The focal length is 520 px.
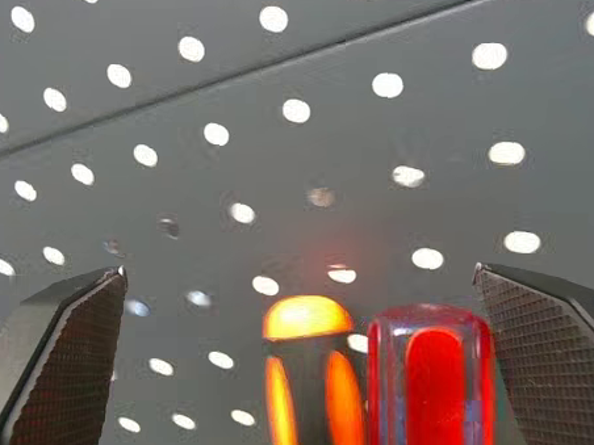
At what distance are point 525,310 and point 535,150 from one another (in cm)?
5.2

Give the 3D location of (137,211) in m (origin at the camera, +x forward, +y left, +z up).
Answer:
(0.154, 0.048, 0.003)

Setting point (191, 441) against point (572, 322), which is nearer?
point (572, 322)

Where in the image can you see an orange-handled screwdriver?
(308, 377)

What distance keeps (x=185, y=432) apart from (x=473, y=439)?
0.103m

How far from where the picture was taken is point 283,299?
150 mm

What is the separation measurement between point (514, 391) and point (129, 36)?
0.124m

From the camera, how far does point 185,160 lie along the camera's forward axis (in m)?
0.146

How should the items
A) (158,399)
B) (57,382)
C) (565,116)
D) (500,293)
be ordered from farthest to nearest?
(158,399), (565,116), (500,293), (57,382)

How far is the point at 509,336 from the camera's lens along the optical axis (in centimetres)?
9.2

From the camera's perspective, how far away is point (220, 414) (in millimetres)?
164

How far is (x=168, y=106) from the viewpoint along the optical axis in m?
0.142

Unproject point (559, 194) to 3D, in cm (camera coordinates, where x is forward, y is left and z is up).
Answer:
(12.7, -6.2, 0.7)

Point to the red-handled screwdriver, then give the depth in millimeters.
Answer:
(429,431), 95 millimeters

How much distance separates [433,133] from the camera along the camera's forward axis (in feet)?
0.423

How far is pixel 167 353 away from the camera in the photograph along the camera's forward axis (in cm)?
16.5

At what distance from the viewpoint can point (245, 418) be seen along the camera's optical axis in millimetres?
162

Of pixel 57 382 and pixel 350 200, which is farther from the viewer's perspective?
pixel 350 200

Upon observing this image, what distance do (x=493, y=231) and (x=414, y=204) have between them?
2.0 centimetres
